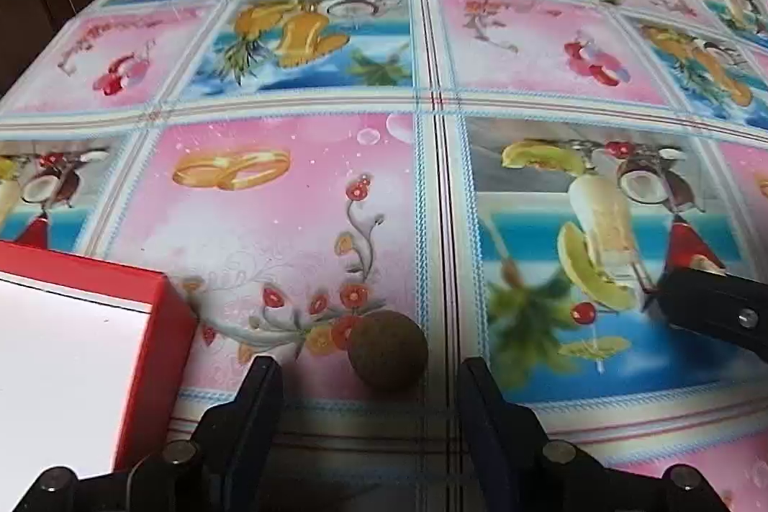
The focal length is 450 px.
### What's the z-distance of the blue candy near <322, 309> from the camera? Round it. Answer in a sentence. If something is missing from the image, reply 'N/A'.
N/A

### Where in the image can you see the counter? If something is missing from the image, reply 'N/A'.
<555, 68>

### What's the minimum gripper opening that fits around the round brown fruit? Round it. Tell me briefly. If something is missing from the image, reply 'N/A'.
About 2 cm.

